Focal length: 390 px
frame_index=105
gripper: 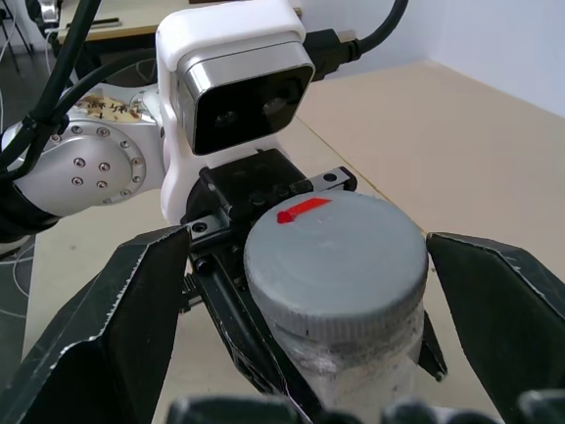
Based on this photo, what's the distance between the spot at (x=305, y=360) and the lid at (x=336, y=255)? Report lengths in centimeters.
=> 2.8 cm
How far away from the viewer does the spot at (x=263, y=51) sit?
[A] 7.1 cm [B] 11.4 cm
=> [B]
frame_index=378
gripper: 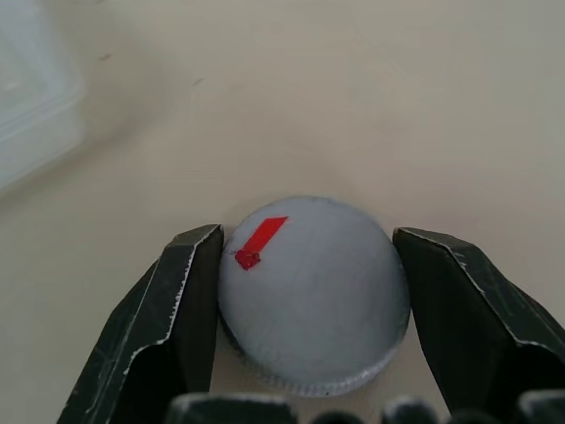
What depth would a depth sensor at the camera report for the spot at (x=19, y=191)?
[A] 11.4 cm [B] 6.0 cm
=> [A]
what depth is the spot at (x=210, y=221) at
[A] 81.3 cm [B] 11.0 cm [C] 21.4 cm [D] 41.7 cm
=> [B]
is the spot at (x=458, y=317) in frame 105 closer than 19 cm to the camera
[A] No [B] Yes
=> [B]
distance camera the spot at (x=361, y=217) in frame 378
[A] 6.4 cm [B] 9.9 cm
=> [B]
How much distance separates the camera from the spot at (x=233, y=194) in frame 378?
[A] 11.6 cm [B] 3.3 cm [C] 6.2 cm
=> [A]
